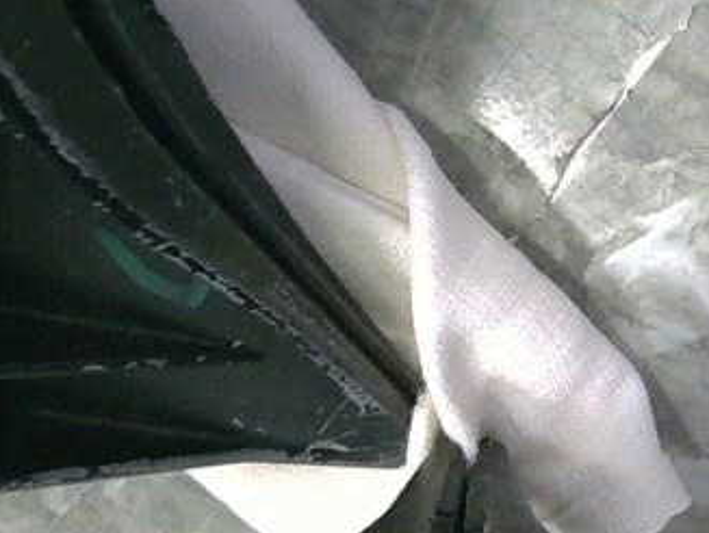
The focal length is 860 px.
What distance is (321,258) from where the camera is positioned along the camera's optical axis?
0.140 m

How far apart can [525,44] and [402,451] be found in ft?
0.235

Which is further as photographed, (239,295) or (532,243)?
(532,243)

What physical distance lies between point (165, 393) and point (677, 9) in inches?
3.88

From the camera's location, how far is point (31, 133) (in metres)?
0.098

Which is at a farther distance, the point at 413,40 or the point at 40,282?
the point at 413,40

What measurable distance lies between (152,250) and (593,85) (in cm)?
7.1

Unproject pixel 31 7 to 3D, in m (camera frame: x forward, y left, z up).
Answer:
(0.097, 0.032, 0.026)

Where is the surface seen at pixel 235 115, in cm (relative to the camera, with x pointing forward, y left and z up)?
(15.3, 2.0, 2.5)

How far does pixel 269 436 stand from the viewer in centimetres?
14.5

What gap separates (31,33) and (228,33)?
0.056m

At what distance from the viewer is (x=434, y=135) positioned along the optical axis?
0.150m

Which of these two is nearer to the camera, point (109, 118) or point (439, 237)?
point (109, 118)

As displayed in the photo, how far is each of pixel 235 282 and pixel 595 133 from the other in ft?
0.201

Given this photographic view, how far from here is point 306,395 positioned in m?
0.139

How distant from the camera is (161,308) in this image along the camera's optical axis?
0.422 ft

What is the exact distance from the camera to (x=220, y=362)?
0.435 feet

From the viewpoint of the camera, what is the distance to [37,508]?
23.7 cm

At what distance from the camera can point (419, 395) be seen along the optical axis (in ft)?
0.488

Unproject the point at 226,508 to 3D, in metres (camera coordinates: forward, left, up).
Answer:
(0.203, 0.030, -0.057)
